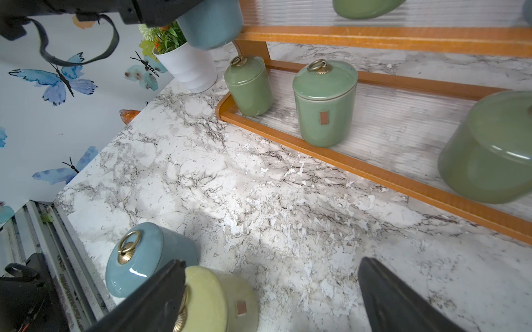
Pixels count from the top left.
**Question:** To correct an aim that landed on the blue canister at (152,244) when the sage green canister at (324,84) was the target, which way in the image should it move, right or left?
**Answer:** right

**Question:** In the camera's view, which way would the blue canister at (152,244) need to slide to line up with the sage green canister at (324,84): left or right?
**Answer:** right

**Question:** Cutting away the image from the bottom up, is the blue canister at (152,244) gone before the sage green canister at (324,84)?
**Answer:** yes

